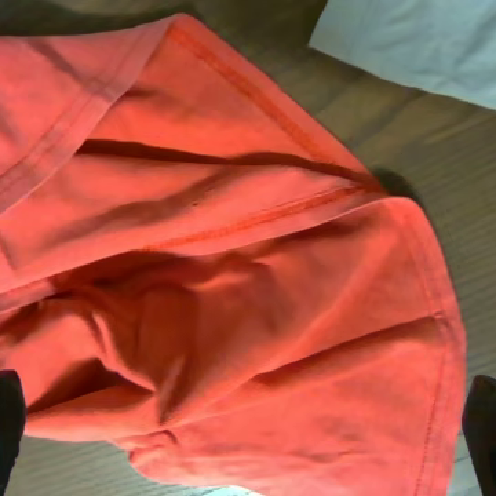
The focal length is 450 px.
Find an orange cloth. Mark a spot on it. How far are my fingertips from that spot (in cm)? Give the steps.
Where the fingertips would meet: pixel (242, 410), depth ≈ 9.5 cm
Orange cloth: pixel (99, 225), depth ≈ 20.3 cm
Ahead = object depth - fingertip depth = 20.3 - 9.5 = 10.8 cm
Right of the fingertips ≈ -6.5 cm
Down from the fingertips ≈ -4.4 cm
Distance = √(ahead² + right² + down²) = √(10.8² + (-6.5)² + (-4.4)²) = 13.4 cm
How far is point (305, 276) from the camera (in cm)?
21.9
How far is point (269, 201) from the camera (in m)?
0.215
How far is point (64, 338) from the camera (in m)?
0.201
